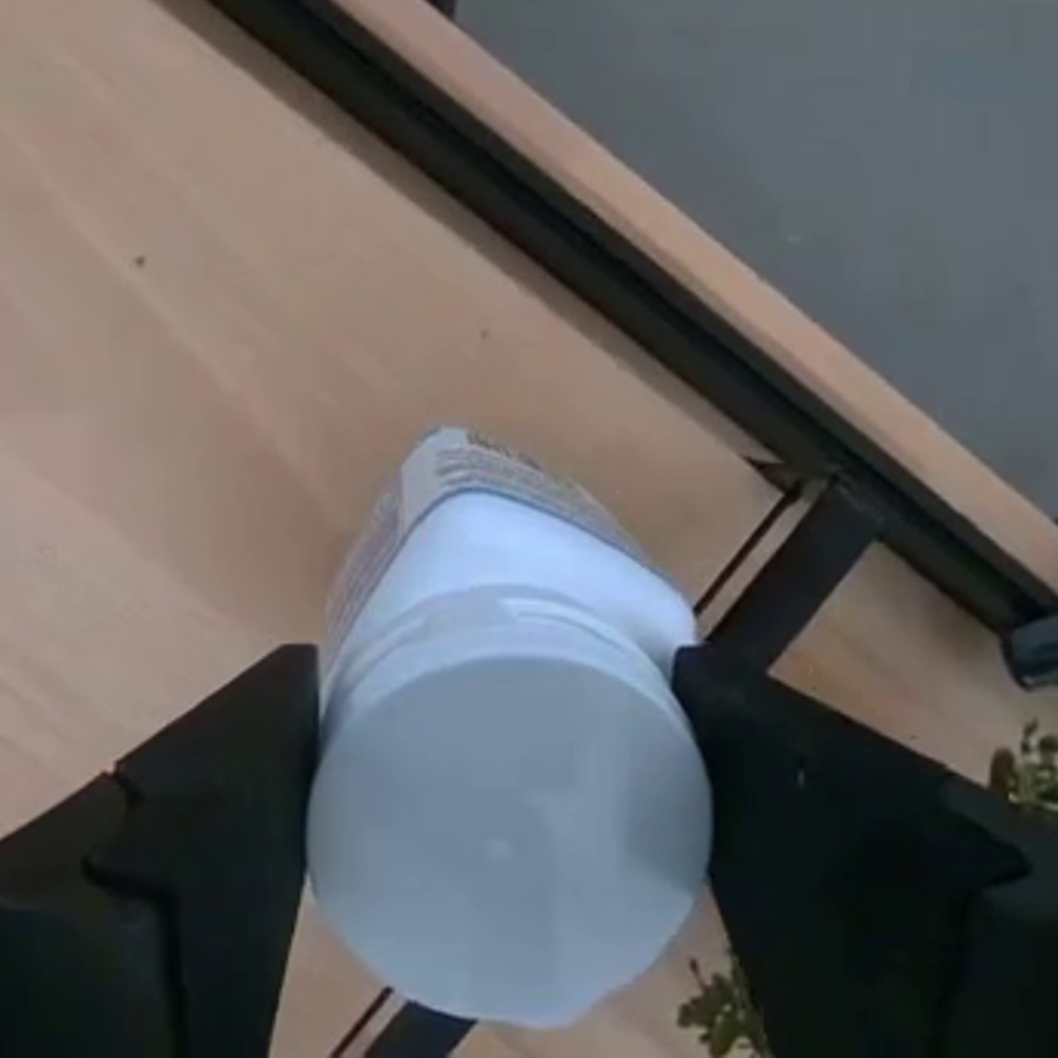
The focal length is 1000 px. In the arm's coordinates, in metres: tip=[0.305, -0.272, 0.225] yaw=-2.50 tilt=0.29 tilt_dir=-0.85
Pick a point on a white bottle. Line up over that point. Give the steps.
White bottle: pixel (513, 801)
Where the gripper would land: (507, 680)
Gap right in the image ≈ -0.001 m
Gap up in the image ≈ -0.007 m
Image right, in the arm's axes = (cos(yaw), sin(yaw)) = (cos(-2.50), sin(-2.50)) = (-0.801, -0.598)
Image up, in the arm's axes = (-sin(yaw), cos(yaw)) = (0.598, -0.801)
Move = gap right * image right + gap up * image up = -0.001 * (-0.801, -0.598) + (-0.007) * (0.598, -0.801) = (-0.003, 0.006) m
New position = tip + move = (0.305, -0.272) + (-0.003, 0.006) = (0.302, -0.266) m
Length of the move = sqrt((-0.003)^2 + 0.006^2) = 0.007 m
Lined up already (within 0.02 m)? 0.007 < 0.02, so yes
